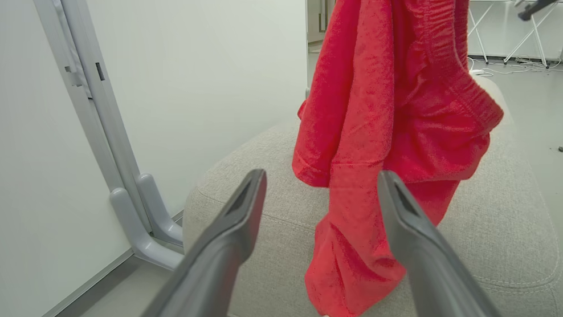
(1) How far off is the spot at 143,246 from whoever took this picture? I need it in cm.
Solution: 70.2 cm
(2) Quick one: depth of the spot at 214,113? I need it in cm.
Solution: 88.3 cm
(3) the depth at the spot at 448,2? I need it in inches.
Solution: 5.8 in
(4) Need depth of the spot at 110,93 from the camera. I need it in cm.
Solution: 61.6 cm
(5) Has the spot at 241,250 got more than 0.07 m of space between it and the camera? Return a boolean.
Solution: True
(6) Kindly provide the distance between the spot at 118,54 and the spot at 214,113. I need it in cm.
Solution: 31.0 cm
